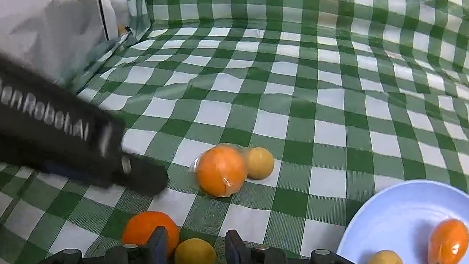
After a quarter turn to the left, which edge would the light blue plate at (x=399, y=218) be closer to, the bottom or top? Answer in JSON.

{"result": "top"}

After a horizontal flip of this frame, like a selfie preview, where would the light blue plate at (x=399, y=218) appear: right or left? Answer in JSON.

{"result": "left"}

